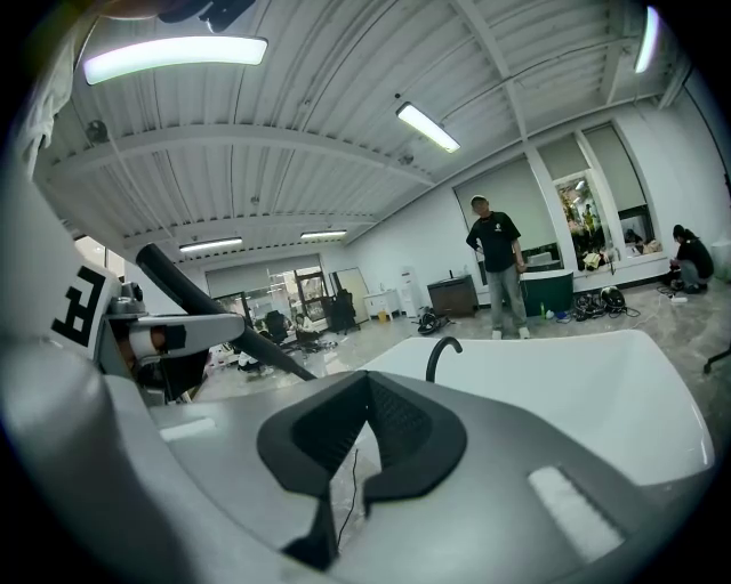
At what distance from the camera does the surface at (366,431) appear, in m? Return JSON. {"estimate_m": 0.56}
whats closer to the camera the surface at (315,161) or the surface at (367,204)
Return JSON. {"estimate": "surface at (315,161)"}
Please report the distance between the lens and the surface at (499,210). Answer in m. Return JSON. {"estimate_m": 2.52}
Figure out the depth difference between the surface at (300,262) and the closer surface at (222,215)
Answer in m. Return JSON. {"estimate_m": 2.96}
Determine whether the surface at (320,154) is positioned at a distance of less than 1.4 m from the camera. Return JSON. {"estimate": false}
